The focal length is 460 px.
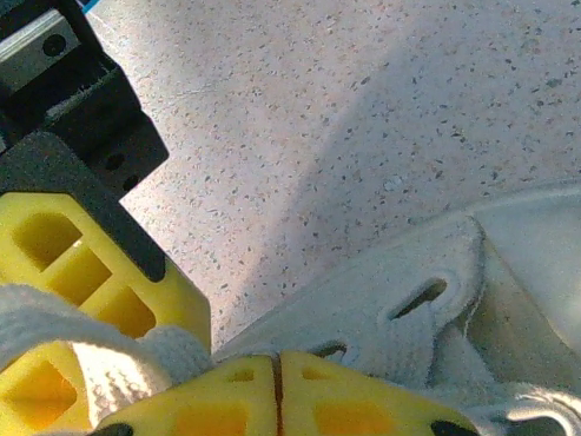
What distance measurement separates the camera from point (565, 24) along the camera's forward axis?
0.19 metres

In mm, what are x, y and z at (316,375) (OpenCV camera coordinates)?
(4, 27, 81)

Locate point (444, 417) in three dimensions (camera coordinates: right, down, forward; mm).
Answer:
(21, 28, 66)

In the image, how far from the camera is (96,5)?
53.2 centimetres

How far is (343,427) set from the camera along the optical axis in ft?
0.24

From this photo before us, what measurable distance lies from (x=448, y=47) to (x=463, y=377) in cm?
16.1

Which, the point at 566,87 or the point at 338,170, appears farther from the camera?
the point at 338,170

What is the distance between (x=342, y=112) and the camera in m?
0.23

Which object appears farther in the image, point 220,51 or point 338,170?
point 220,51

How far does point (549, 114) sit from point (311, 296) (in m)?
0.11

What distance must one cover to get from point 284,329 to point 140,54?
34.1 centimetres

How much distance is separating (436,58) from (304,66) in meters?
0.08

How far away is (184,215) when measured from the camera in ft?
0.88

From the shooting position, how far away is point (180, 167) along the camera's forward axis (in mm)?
292

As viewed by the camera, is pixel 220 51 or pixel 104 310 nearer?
pixel 104 310

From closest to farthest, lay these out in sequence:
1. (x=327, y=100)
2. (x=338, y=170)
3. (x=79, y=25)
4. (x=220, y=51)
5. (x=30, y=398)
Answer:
1. (x=30, y=398)
2. (x=79, y=25)
3. (x=338, y=170)
4. (x=327, y=100)
5. (x=220, y=51)

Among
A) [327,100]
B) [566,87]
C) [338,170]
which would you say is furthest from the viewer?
[327,100]

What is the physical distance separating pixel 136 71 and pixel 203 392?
37.3 cm

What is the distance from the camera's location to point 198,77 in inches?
12.86

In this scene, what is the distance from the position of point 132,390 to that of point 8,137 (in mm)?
60

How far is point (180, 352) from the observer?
85mm

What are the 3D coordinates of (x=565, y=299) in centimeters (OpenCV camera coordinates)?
(5.9, 1.8, 10.1)

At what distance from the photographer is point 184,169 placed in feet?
0.95
